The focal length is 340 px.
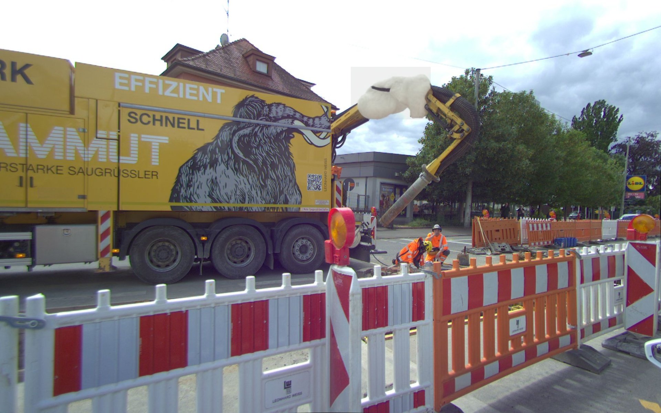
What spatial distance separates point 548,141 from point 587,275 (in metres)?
26.1

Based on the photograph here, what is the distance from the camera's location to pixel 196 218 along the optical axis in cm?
678

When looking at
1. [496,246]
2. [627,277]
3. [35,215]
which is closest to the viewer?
[627,277]

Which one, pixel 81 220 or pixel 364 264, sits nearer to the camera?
pixel 81 220

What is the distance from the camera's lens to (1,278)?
241 inches

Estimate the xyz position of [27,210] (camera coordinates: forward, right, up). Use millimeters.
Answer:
(5507, -4969, -18)

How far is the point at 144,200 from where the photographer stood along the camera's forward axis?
596 cm

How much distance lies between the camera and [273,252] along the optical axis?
9101 mm

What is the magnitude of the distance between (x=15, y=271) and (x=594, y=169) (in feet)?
146

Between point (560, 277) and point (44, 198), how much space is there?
7.13 meters

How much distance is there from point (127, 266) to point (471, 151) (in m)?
19.3

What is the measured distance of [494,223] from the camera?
12717mm

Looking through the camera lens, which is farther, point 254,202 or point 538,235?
point 538,235

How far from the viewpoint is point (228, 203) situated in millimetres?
6633

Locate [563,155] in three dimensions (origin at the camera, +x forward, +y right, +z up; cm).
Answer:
(2974, 2025, 448)

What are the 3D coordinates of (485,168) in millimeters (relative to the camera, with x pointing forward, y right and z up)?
(22930, 10330, 2660)

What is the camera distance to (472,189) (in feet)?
73.7

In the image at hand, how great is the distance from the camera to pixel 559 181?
28.9 metres

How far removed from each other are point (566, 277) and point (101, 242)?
667 cm

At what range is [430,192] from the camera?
76.4 ft

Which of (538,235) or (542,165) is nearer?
(538,235)

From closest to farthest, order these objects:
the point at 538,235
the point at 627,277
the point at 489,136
the point at 627,277
the point at 538,235
the point at 489,136

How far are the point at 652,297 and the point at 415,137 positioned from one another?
23.5 m
